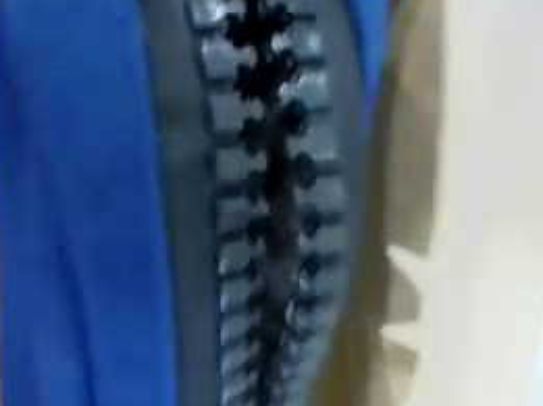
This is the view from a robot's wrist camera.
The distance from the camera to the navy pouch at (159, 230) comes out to 129 millimetres.
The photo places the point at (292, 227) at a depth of 138 millimetres.
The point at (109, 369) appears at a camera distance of 138 millimetres.
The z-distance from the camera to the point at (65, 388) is 148 millimetres.
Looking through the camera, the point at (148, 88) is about 122 millimetres away.
